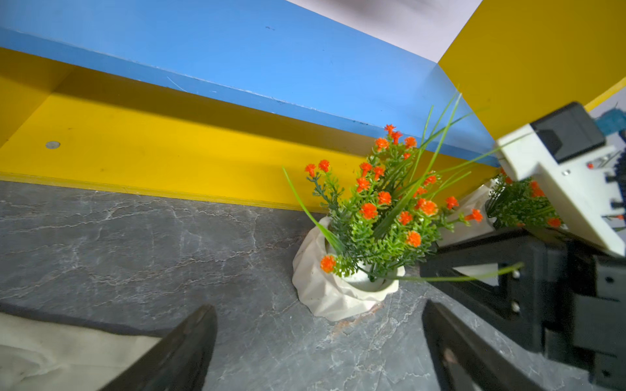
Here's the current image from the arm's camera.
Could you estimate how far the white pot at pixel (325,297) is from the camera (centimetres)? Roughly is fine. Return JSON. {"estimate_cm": 19}
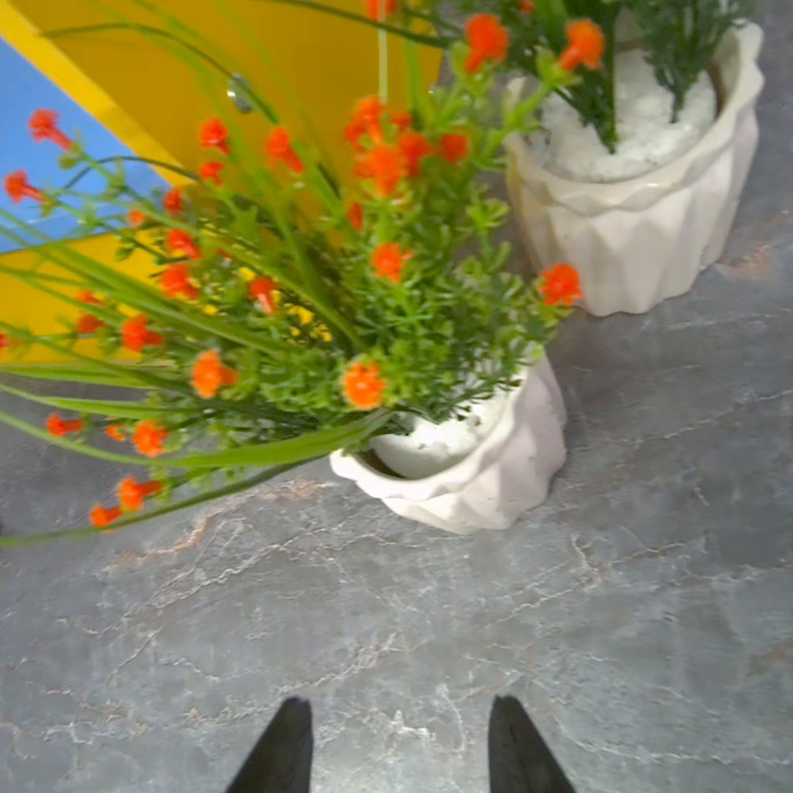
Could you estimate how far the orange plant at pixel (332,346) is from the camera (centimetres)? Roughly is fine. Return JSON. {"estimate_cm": 13}
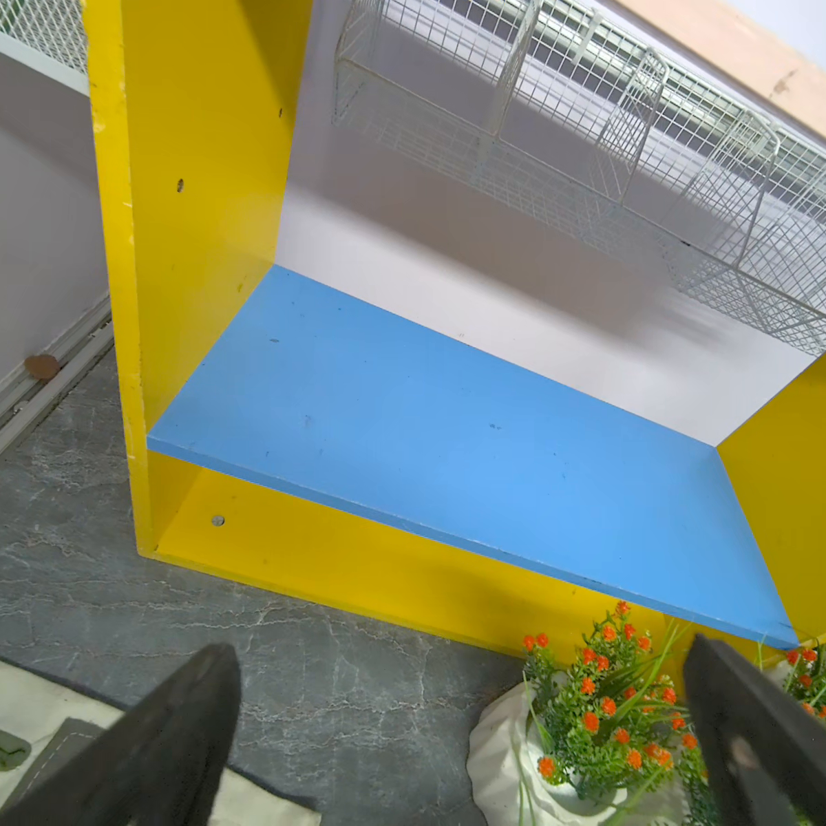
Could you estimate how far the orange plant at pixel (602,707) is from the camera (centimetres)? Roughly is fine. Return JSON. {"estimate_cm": 26}
